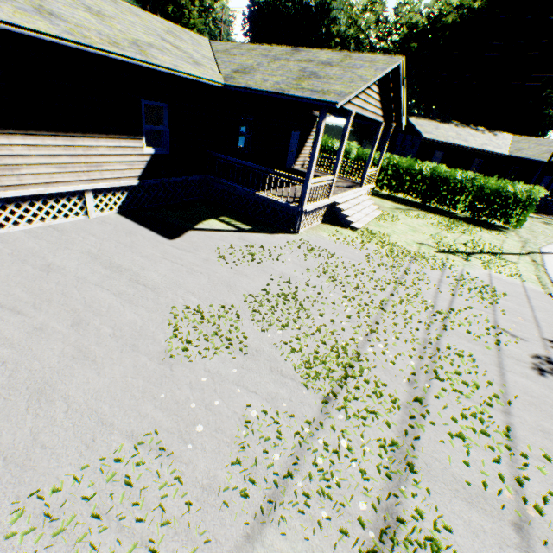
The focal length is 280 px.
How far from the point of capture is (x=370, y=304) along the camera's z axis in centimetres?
737

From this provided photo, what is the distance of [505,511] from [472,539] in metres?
0.75

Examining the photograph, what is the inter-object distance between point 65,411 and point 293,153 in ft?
57.9

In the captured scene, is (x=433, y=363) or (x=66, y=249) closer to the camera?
(x=433, y=363)

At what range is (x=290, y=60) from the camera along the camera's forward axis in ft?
37.6

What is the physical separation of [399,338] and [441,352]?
0.89 m

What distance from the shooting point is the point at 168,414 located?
12.9 ft

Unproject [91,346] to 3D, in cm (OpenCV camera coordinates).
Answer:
(-314, 118, 469)

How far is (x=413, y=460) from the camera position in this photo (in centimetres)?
396

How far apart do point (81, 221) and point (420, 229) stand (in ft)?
49.3

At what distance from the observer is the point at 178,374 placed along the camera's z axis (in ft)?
14.8

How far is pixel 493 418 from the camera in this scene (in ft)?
15.9

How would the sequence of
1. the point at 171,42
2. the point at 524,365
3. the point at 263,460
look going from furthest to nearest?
1. the point at 171,42
2. the point at 524,365
3. the point at 263,460

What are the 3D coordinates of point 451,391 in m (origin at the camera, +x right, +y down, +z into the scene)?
(3.30, 2.17, 5.21)

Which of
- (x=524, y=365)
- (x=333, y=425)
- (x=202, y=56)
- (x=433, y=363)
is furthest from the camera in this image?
(x=202, y=56)

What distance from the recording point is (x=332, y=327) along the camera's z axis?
20.5ft

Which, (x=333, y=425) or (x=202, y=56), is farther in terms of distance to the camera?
(x=202, y=56)

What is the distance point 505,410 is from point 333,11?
66.2 metres

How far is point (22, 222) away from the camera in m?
7.54

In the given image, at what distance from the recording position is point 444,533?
10.7ft

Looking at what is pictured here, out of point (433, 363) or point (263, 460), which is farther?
point (433, 363)

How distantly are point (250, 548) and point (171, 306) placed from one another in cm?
424

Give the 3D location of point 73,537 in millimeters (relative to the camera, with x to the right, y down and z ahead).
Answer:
(-1994, 2563, 2721)
